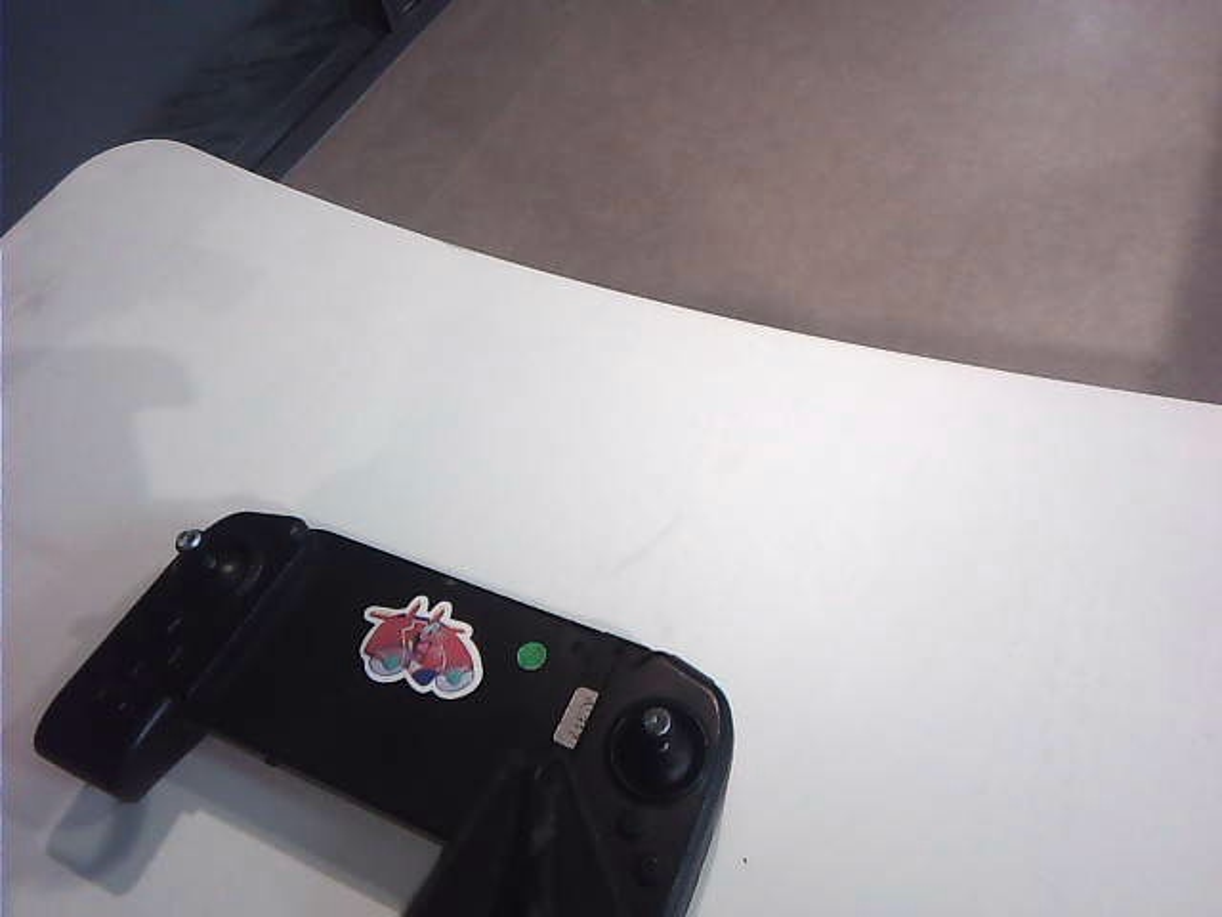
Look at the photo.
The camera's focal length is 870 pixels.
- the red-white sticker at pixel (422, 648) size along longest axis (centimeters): 4.4
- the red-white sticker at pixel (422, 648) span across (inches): 1.2
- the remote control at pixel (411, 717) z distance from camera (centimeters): 28.6
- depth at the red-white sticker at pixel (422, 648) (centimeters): 30.0
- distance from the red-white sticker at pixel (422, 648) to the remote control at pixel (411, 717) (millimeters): 24
